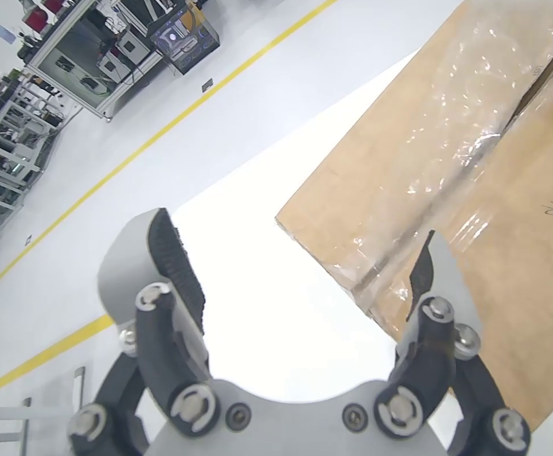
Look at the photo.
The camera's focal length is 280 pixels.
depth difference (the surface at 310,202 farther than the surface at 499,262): 0.106 metres
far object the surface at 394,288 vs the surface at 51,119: the surface at 51,119
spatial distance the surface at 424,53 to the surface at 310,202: 0.197 metres
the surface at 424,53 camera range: 0.262 metres
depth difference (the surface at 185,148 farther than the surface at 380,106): 1.778 metres
